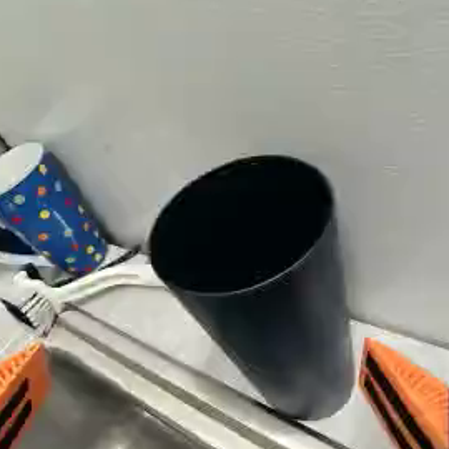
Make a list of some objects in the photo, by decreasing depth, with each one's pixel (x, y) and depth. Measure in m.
1. white dish brush: [34, 303]; 0.411 m
2. black cup: [250, 248]; 0.241 m

